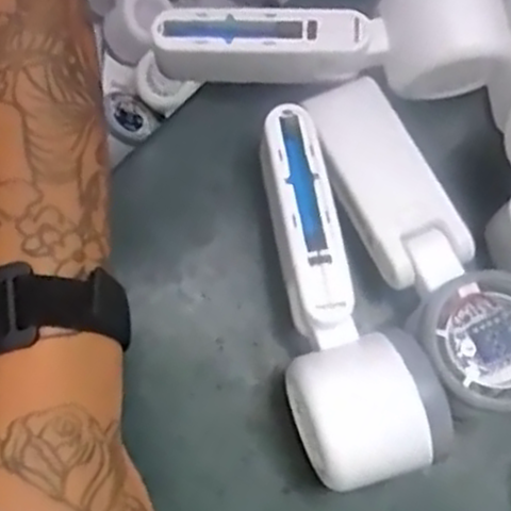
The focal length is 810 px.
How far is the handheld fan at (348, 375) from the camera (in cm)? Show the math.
Endpoints: (269, 111), (392, 478)
Real span ≈ 17.4 cm
Span in the image = √((392 - 269)² + (478 - 111)²) = 387 px
Depth = focal length × real span / span in the image = 810 × 17.4 / 387 = 36.4 cm
